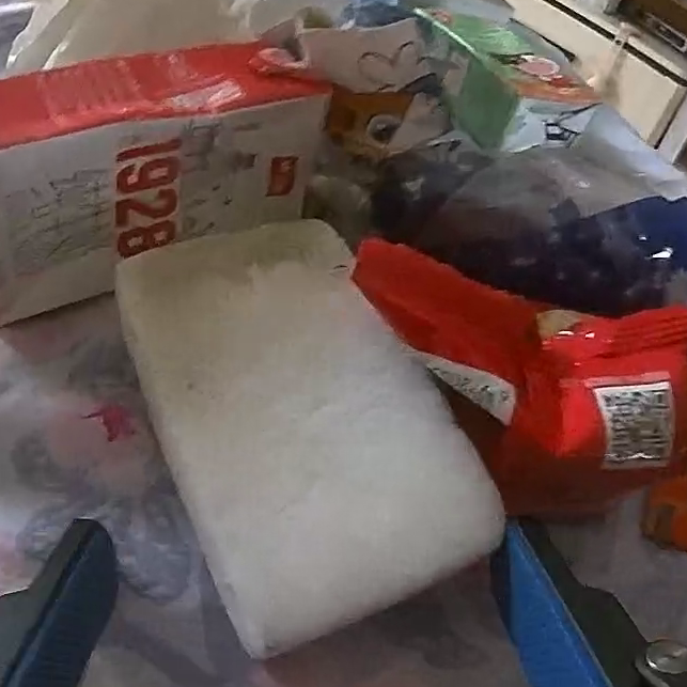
Question: More than 4 inches wide: is that true of the white foam block? Answer yes or no.
Answer: No

Question: The red-and-white carton at x=124, y=182 to the red snack bag at x=551, y=395, how far? Answer in inches. No need to be exact.
Answer: 4

Question: Hey, which is nearer the camera, the red-and-white carton or the white foam block?
Answer: white foam block

Question: Depth reading at the red snack bag? Answer in inches. No need to be exact.
Answer: 5

